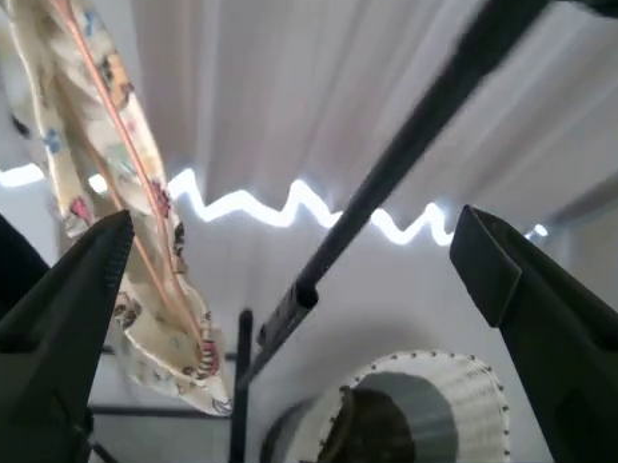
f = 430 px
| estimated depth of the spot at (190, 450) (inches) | 42 |
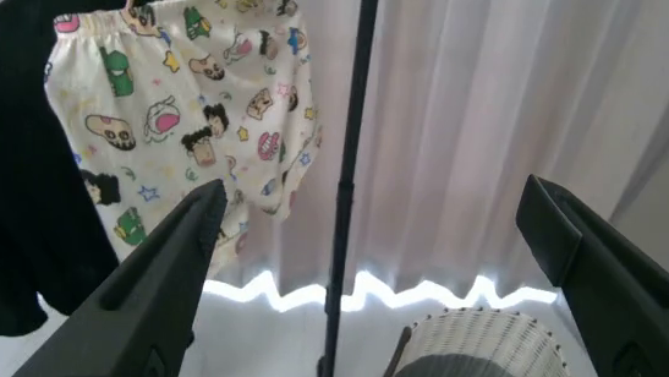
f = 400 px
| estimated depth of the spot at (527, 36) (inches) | 36 |
